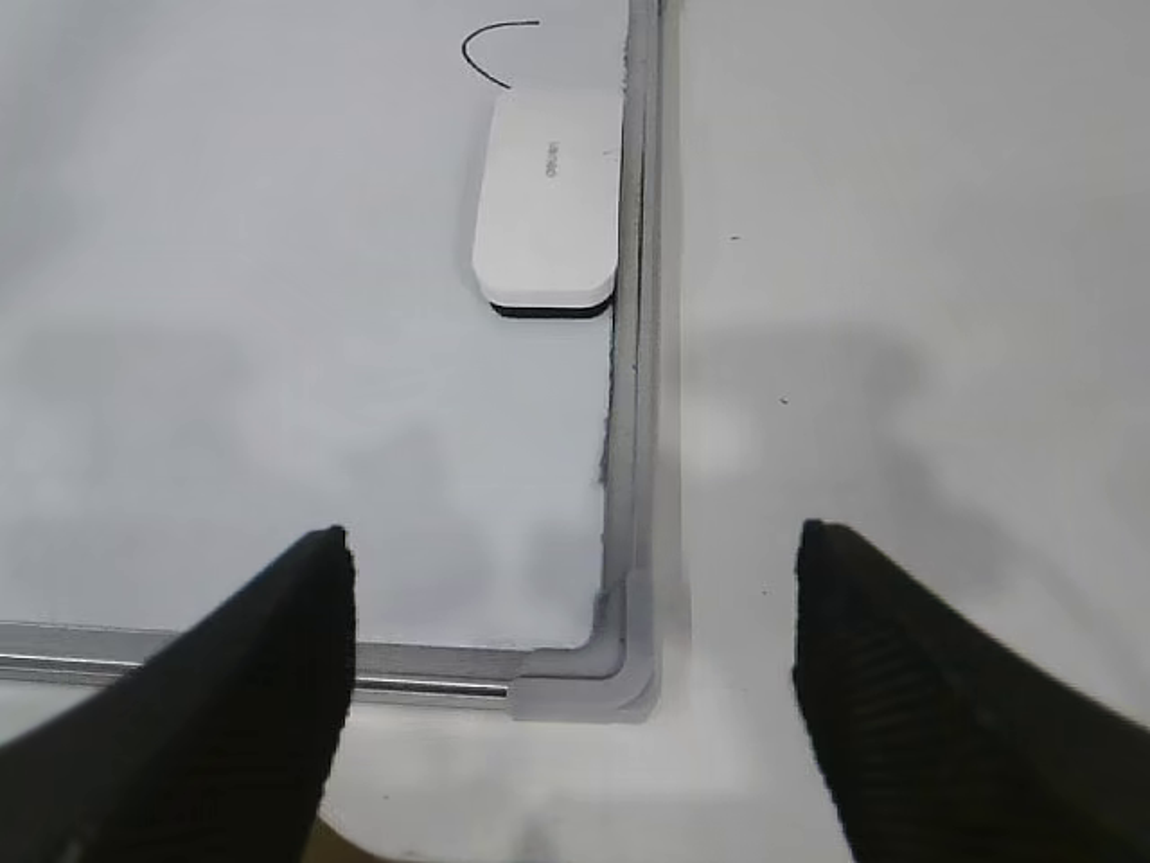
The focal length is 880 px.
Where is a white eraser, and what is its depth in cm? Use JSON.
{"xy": [545, 252], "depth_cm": 37.5}
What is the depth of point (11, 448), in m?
0.357
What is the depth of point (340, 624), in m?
0.112
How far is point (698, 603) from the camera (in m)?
0.329
